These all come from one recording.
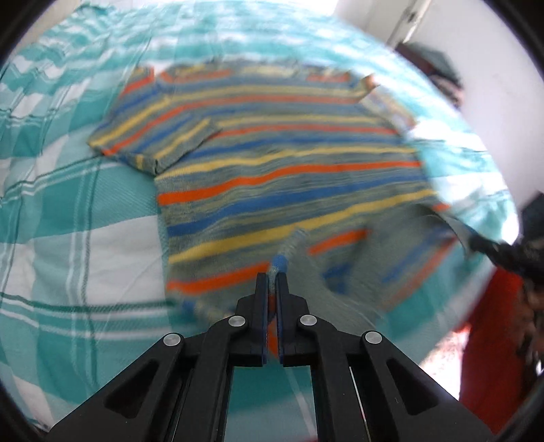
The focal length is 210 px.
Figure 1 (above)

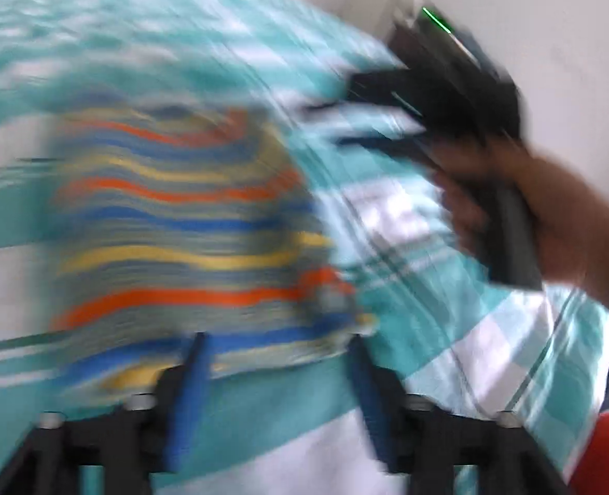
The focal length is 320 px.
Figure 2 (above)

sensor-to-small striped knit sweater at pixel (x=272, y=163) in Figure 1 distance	0.194 m
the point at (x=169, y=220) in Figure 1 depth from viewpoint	0.150 m
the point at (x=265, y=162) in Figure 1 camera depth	0.194 m
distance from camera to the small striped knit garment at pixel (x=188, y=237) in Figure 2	0.203 m
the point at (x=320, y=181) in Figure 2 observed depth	0.298 m
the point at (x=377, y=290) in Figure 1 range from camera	0.148 m
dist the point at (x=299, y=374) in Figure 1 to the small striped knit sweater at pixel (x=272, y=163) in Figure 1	0.182 m
